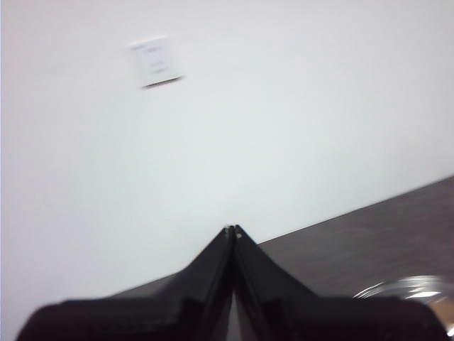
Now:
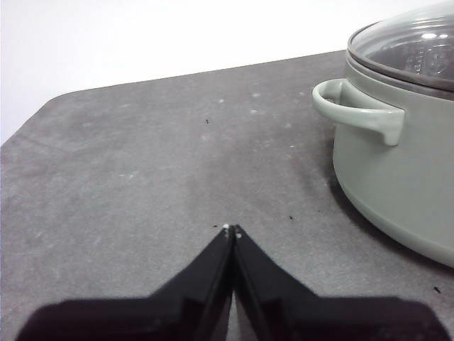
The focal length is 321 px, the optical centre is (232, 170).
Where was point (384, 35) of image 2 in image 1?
hidden
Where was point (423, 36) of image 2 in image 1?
hidden
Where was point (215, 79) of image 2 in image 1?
hidden
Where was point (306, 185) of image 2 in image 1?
out of view
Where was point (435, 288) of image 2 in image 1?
out of view
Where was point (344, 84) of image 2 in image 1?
out of view
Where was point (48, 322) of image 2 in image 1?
on the gripper
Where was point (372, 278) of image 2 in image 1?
out of view
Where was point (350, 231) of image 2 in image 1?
out of view
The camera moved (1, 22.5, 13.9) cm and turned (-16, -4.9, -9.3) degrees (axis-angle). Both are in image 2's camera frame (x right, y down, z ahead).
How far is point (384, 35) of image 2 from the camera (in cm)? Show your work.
Same point in image 1: hidden, so can't triangulate
Estimated depth ≈ 30.6 cm
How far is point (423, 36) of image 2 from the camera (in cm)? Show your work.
Same point in image 1: hidden, so can't triangulate
Estimated depth ≈ 31.1 cm
